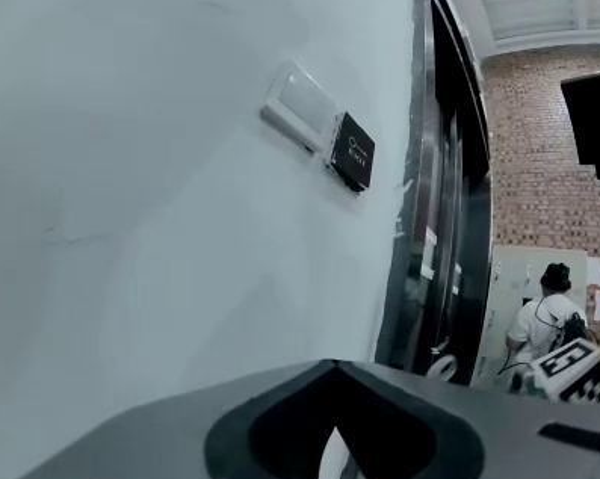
<question>I want to know how far point (425,159) is from the camera.</question>
<answer>The camera is 40.4 centimetres from point (425,159).</answer>
<question>I need to know which is nearer the camera, point (420,82) or point (280,269).</question>
<answer>Should be point (280,269).</answer>
<question>Point (351,227) and point (395,55): how much farther off is the second one?</question>
<answer>Looks like 9.8 centimetres.</answer>
<question>Which is nearer to us in this shot, point (272,321) or point (337,339)?</question>
<answer>Point (272,321) is nearer.</answer>
<question>how far is it point (420,82) to point (351,227)</question>
<answer>Around 42.6 centimetres, point to point.</answer>
<question>Estimate the true distance between point (280,269) and point (395,55).</question>
<answer>Around 53.1 centimetres, point to point.</answer>
